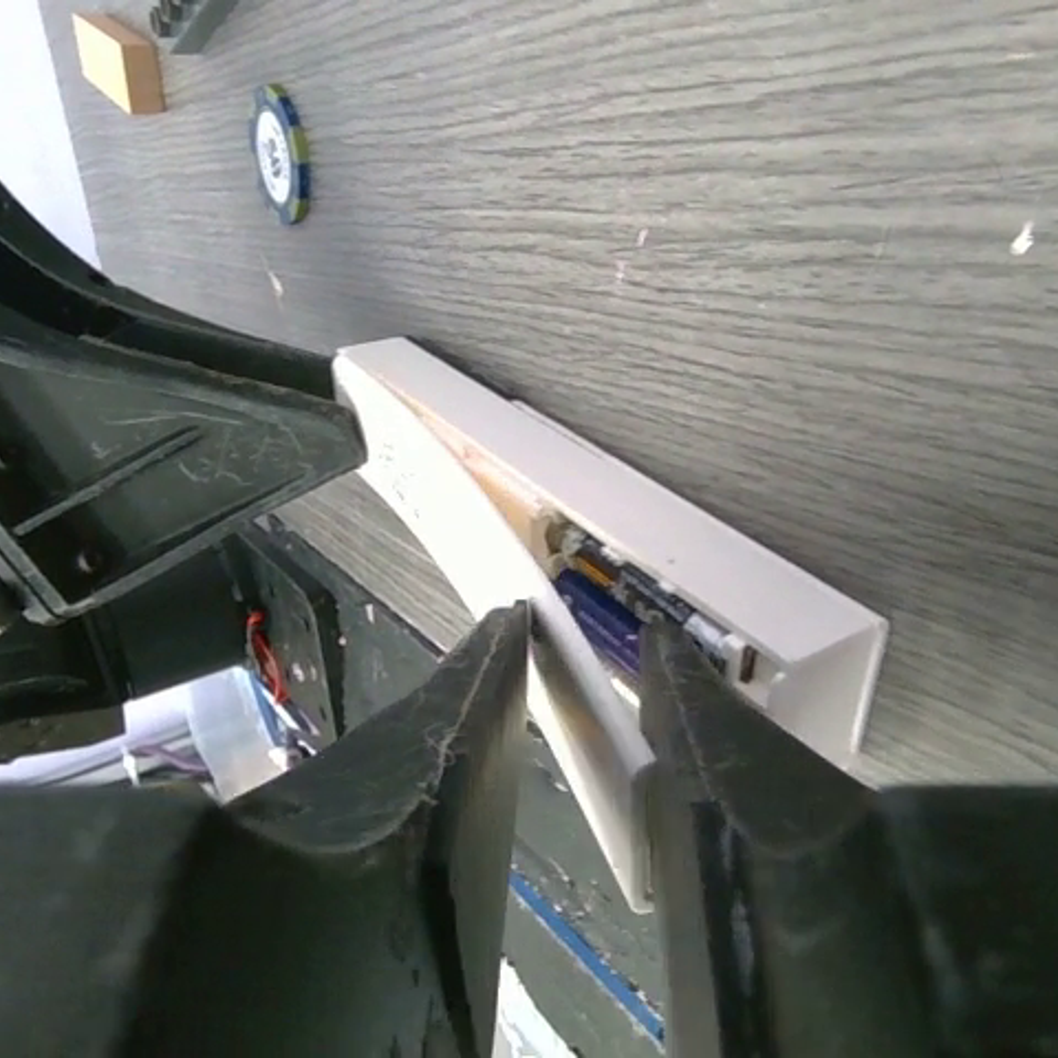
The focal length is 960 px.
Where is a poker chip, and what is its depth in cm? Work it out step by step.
Location: (281, 144)
Edges: (267, 84), (294, 221)
Apparent span = sqrt((294 - 267)^2 + (221 - 84)^2) = 140 px
Real span: about 3.9 cm
Distance from the camera = focal length * real span / apparent span = 960 * 3.9 / 140 = 26.7 cm
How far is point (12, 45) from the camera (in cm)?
57.8
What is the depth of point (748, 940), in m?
0.06
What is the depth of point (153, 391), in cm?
21.2
